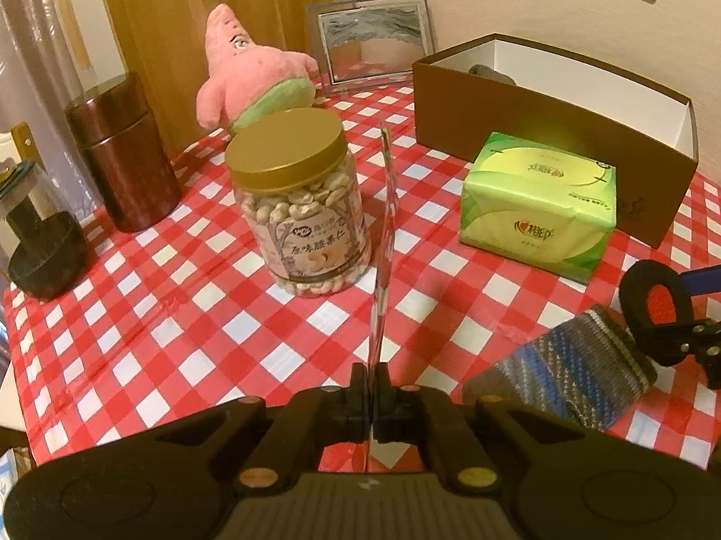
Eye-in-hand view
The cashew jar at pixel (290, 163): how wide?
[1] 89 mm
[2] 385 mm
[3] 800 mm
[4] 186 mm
1
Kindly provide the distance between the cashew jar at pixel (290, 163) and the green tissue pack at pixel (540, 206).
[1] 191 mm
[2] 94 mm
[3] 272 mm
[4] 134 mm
1
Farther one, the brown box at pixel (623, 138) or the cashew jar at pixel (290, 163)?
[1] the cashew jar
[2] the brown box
2
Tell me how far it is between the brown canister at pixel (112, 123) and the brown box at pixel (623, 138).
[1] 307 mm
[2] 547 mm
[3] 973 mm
2
